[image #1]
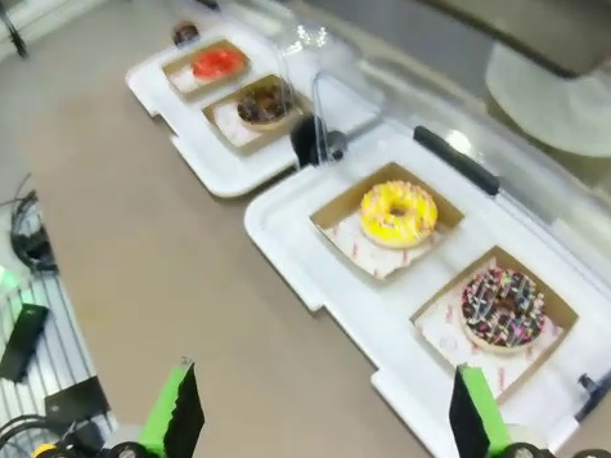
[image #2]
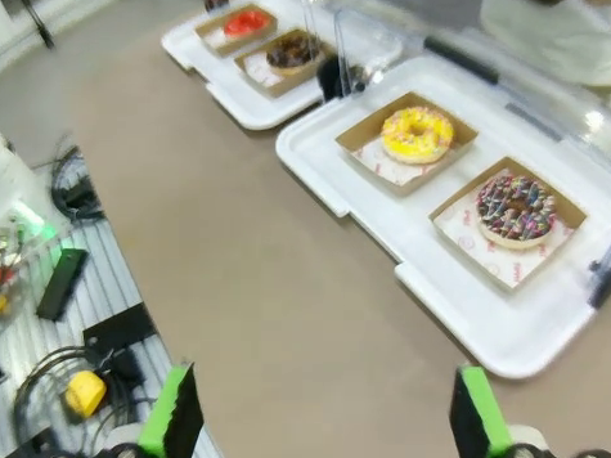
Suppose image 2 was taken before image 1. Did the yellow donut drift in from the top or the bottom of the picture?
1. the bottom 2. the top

2.

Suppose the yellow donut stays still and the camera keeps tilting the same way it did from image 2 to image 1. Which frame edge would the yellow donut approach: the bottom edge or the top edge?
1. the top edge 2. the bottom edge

2.

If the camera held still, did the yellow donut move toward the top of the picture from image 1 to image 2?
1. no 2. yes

2.

